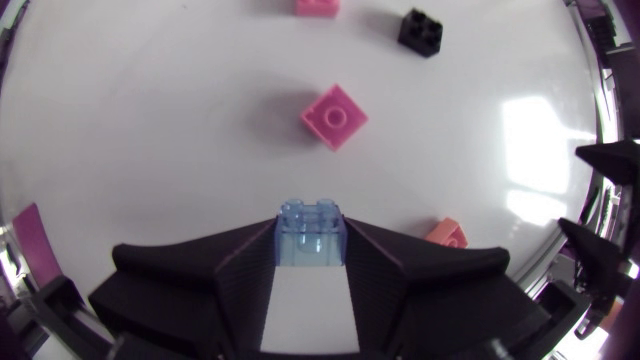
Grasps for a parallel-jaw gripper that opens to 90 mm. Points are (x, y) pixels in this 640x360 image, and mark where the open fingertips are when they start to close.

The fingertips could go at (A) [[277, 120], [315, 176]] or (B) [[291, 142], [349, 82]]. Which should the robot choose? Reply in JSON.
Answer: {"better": "B", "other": "misses"}

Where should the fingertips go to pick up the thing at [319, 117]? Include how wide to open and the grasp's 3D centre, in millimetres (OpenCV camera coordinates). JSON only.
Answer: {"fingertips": [[301, 146], [356, 93]], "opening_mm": 55, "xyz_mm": [14, -30, 154]}

